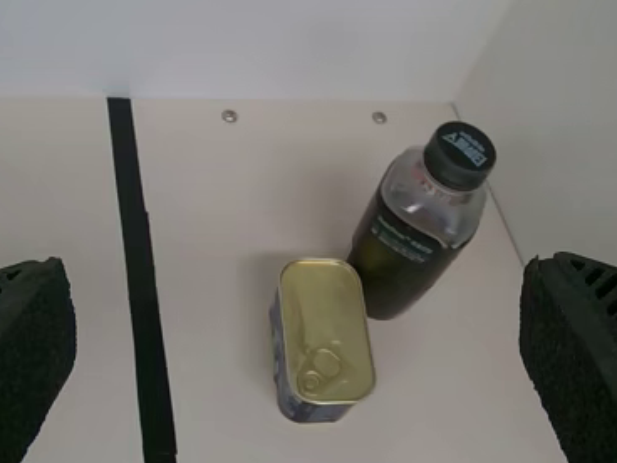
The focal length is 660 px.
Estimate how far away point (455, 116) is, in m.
0.645
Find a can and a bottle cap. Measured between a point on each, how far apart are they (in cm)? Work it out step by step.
Can: pixel (322, 363), depth ≈ 40.9 cm
Bottle cap: pixel (461, 153), depth ≈ 37.6 cm
Gap across the image ≈ 14.9 cm
Depth gap = 40.9 - 37.6 = 3.3 cm
Total distance = √(gap across the image² + depth gap²) = √(14.9² + 3.3²) = 15.3 cm
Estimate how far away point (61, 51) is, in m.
0.487
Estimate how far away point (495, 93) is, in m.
0.590
